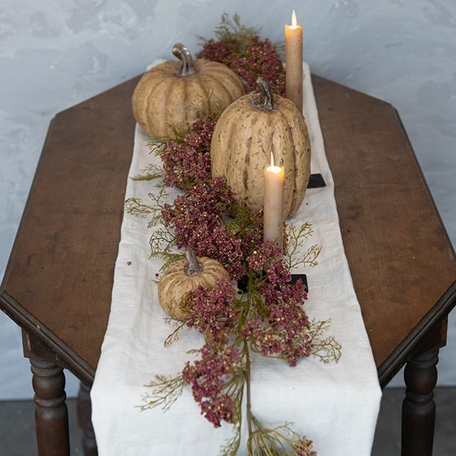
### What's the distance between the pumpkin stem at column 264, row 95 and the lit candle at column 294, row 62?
27cm

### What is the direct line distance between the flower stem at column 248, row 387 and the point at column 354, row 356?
18cm

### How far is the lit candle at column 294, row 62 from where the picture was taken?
239cm

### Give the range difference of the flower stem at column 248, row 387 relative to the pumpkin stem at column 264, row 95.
-30cm

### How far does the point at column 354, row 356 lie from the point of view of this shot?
191cm

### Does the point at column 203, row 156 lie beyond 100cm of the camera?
Yes

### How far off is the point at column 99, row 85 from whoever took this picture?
292cm

